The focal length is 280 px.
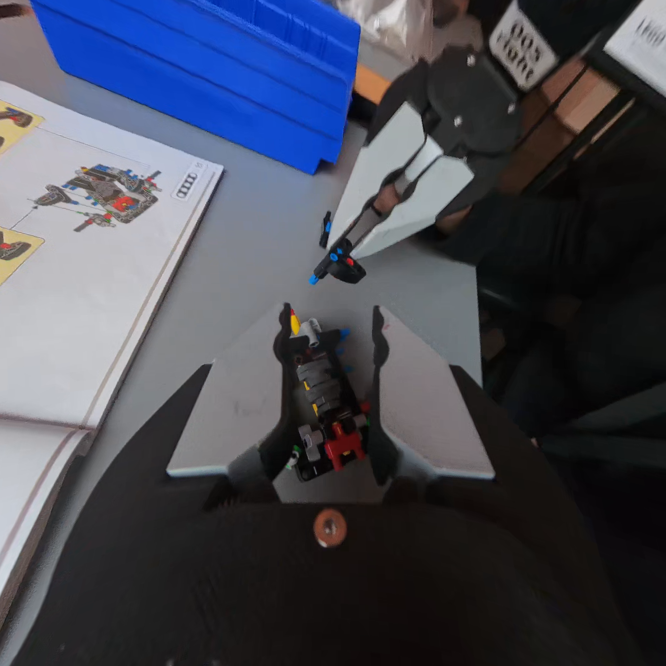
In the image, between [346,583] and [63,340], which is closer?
[346,583]

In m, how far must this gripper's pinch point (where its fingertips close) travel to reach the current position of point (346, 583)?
0.12

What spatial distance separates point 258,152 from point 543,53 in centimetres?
26.9

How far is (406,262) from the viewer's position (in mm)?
317

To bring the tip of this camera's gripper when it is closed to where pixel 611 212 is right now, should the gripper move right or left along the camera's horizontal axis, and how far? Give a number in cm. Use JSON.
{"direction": "right", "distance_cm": 30.4}

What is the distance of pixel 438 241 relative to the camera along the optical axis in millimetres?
345

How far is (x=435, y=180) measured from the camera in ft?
0.58

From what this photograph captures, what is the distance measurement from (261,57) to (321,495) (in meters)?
0.35

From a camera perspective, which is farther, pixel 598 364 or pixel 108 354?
pixel 598 364

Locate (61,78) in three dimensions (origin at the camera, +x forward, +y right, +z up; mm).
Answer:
(273, -265, 249)

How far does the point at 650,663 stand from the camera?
16.0 cm

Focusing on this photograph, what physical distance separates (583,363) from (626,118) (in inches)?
41.10

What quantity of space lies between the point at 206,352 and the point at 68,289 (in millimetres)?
92

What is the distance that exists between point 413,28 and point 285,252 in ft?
1.54

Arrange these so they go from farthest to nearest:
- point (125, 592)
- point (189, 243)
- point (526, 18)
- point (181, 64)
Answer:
point (181, 64) > point (189, 243) > point (526, 18) > point (125, 592)

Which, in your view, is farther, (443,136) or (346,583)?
(443,136)

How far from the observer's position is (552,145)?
3.22m

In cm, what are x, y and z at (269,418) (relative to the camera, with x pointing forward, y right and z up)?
(7.5, -1.7, -2.3)

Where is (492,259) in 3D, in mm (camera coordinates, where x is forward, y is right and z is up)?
(350, 200, 92)

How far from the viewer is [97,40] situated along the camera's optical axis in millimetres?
251

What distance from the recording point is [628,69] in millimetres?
429

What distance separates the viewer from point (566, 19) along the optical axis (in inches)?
5.30

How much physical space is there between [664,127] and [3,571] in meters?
1.34

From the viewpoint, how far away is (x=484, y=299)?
0.39 metres

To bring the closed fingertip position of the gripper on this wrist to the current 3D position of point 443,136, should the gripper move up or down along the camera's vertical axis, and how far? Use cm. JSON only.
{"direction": "up", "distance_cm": 11.4}

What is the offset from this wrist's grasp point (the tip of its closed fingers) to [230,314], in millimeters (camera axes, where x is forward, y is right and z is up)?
(59, -78, -1)

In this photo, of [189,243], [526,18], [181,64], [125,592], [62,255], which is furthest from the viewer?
[181,64]
